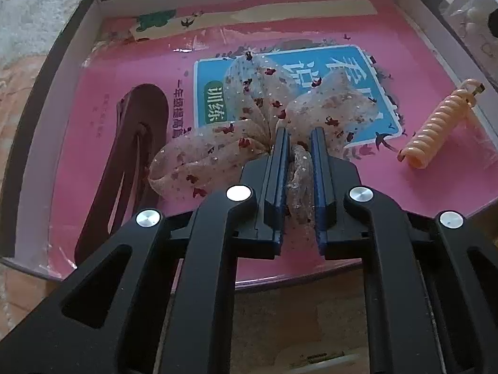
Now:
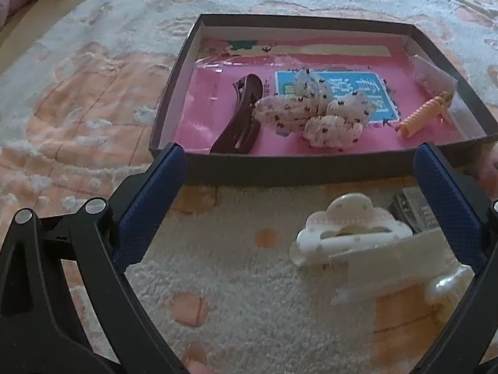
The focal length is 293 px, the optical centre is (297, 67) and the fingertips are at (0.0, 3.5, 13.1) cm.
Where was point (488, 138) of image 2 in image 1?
out of view
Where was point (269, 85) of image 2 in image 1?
[182, 90]
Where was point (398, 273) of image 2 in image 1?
out of view
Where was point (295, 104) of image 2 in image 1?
[223, 138]
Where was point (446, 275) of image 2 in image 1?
out of view
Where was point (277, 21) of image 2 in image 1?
out of view
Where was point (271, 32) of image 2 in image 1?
out of view
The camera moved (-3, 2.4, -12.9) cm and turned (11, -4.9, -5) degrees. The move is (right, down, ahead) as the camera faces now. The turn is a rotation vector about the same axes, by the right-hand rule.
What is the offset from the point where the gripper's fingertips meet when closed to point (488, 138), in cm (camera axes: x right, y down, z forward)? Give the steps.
In image 1: out of view, so can't triangulate
Depth ≈ 21.6 cm
Right of the camera ≈ 17.1 cm
Down from the camera ≈ 6.3 cm
From the fingertips = (right, down, depth) - fingertips = (17.1, 6.3, 21.6) - (0.0, 3.5, 13.1) = (17.1, 2.8, 8.5) cm
Between the fingers? no
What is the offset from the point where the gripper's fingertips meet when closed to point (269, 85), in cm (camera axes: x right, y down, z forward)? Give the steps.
In image 1: (182, 90)
Lens distortion: small
With the camera's turn undone = (182, 90) rotated by (-11, 4.9, 5) degrees = (203, 137)
Disparity in x = 203 - 269 = -66 px
Pixels from centre = 203 - 297 = -94 px
Depth = (focal length * move right - pixels from centre * move ahead) / disparity = (293 * (-3) - (-94) * (-12.9)) / (-66) = (-879 - 1212.6) / (-66) = -2091.6 / (-66) = 31.7 cm
Right of the camera = (x - centre x) * depth / focal length = (269 - 297) * 31.7 / 293 = -3.0 cm
Down from the camera = (y - centre y) * depth / focal length = (85 - 67) * 31.7 / 293 = 1.9 cm
From the fingertips = (right, down, depth) - fingertips = (-3.0, 1.9, 31.7) - (0.0, 3.5, 13.1) = (-3.0, -1.6, 18.6) cm
Between the fingers? no
